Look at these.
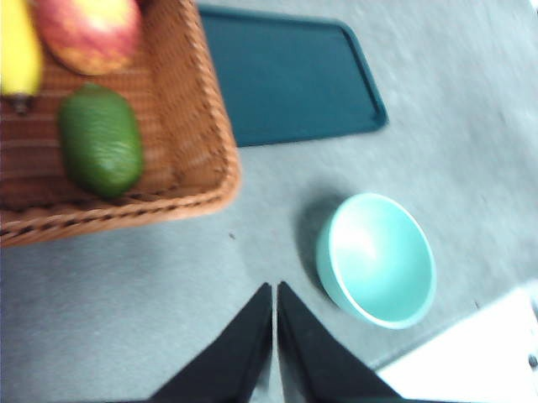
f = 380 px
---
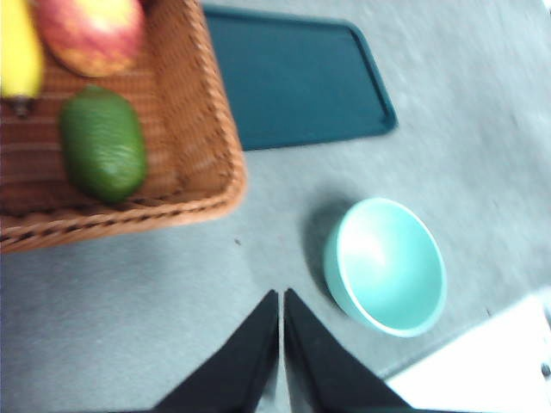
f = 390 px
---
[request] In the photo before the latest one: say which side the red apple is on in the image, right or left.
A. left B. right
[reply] A
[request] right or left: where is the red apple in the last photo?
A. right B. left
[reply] B
